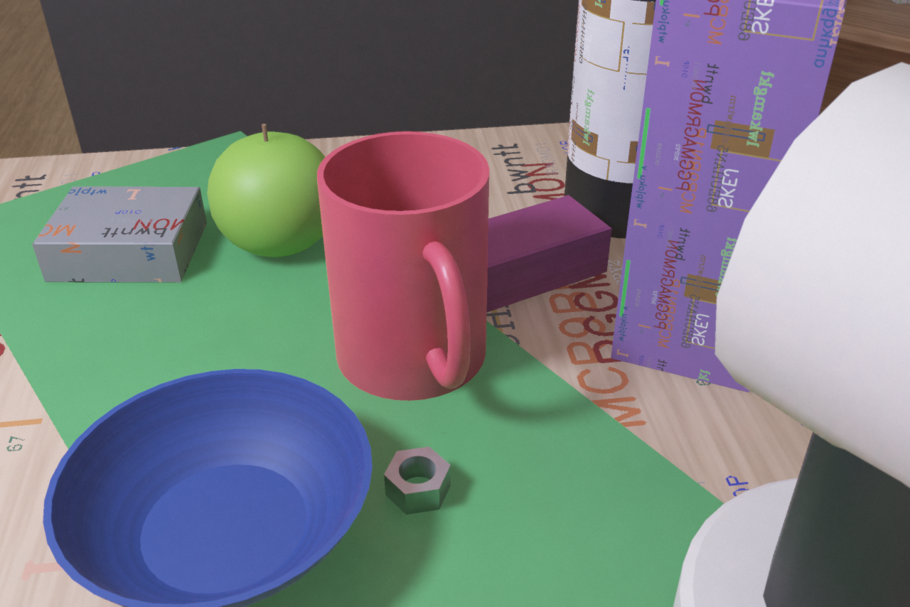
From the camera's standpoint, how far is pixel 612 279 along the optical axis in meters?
0.542

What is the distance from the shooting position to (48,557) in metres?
0.383

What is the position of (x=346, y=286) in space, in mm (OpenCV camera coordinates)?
(-51, -8, 428)

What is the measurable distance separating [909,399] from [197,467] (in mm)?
305

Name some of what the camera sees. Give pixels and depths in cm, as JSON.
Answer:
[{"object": "bowl", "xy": [208, 490], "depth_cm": 40.5}, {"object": "box", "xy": [121, 234], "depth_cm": 53.0}]

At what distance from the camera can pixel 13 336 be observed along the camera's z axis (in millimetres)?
500

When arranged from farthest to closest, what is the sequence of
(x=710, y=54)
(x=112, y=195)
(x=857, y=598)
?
(x=112, y=195), (x=710, y=54), (x=857, y=598)

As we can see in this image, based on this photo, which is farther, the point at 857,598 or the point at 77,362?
the point at 77,362

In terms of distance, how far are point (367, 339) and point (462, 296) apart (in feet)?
0.233

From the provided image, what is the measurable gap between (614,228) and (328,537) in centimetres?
29.5

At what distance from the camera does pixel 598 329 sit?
1.654ft

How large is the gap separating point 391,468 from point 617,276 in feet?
0.687

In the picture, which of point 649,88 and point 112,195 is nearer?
point 649,88

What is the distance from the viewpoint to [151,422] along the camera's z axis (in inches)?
16.17

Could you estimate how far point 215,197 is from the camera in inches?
20.70

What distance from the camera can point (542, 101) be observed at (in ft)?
3.129

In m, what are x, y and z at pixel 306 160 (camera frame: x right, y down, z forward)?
(-0.086, -0.083, 0.527)

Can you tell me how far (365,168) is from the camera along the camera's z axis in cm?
45.8
